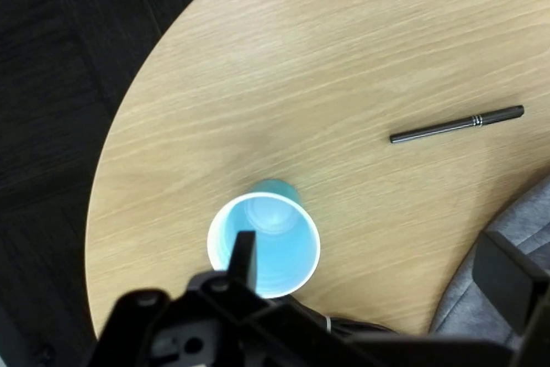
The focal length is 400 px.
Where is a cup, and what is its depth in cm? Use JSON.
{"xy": [287, 237], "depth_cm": 42.1}
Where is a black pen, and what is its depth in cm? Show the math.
Location: (456, 125)
Endpoints: (390, 140), (524, 110)
Span in pixels = sqrt((524 - 390)^2 + (140 - 110)^2) = 137 px
Physical span ≈ 13.6 cm
Depth = focal length * physical span / span in pixels = 400 * 13.6 / 137 = 39.7 cm
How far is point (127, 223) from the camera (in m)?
0.463
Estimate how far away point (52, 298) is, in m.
1.388
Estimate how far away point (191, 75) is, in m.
0.413
